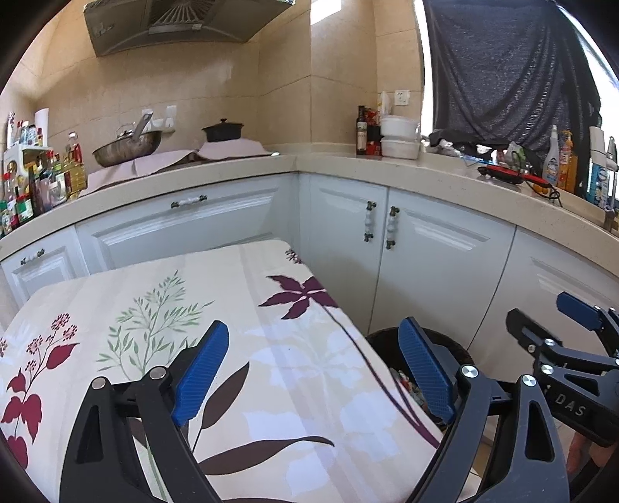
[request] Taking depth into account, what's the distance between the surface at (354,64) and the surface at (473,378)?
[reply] 129.4 cm.
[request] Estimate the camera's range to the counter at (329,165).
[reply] 69.9 cm.
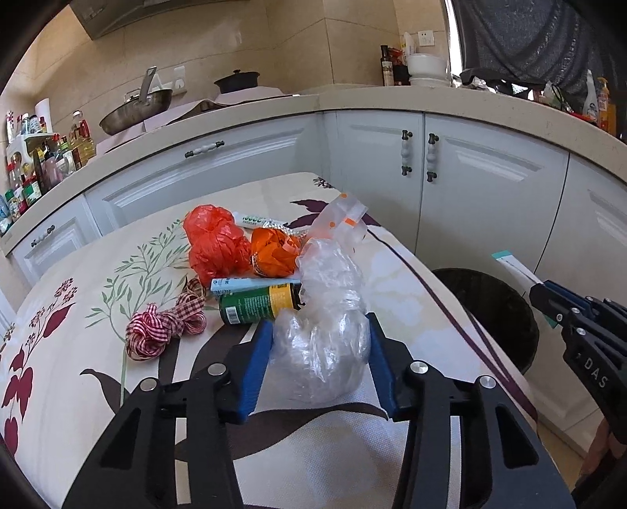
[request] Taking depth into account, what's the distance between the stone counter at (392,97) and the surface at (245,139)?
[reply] 43.0 cm.
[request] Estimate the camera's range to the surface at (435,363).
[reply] 12.0 cm.
